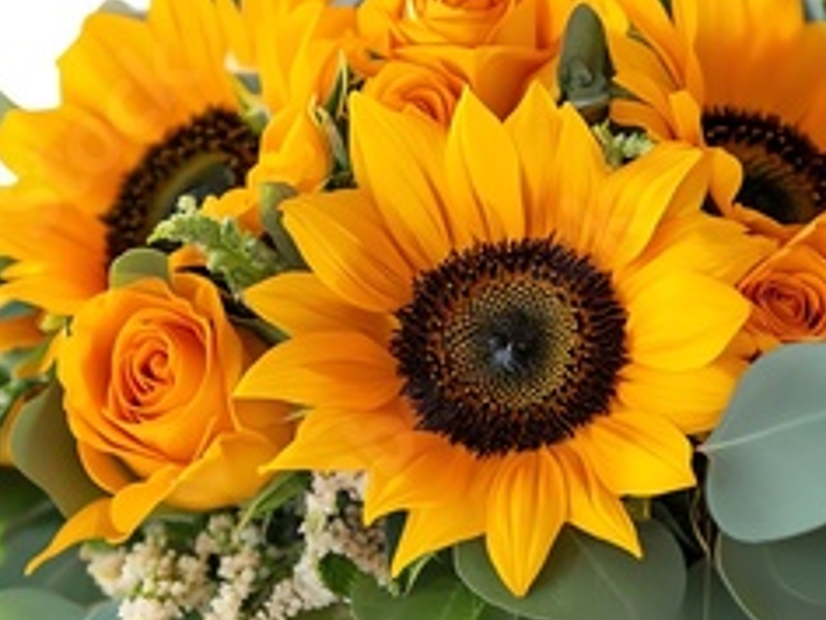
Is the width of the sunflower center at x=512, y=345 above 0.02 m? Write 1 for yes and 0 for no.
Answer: 1
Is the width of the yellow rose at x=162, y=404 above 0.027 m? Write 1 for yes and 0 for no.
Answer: 1
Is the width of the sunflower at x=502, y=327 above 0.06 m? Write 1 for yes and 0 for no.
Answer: 1
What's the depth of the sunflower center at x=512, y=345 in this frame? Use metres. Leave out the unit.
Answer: 0.720
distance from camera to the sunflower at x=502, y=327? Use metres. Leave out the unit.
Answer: 0.722
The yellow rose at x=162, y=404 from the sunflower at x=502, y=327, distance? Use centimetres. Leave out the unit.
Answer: 8.2
